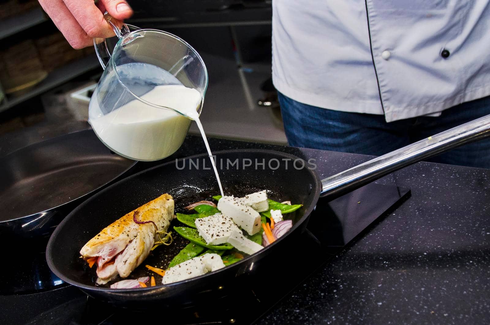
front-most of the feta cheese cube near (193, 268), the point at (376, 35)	The feta cheese cube near (193, 268)
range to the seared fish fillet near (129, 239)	662 mm
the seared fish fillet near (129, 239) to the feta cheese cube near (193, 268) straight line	95 mm
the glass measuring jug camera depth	668 mm
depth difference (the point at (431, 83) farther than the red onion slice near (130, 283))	189 mm
